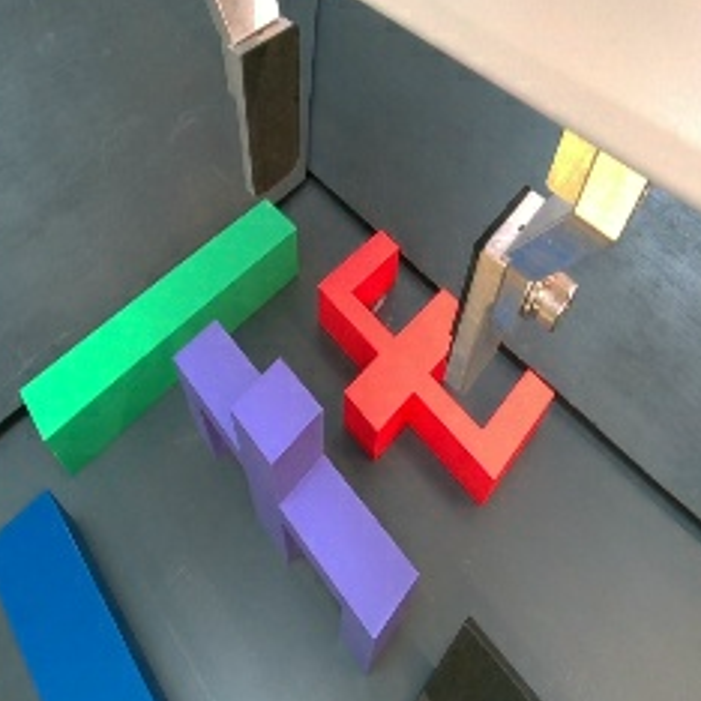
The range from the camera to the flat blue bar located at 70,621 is 22.2 centimetres.
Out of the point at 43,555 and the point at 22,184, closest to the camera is the point at 43,555.
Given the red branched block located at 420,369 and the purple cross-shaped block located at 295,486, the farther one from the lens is the red branched block.
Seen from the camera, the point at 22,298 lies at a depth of 30.4 centimetres.
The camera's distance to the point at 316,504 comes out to 22.5 centimetres.
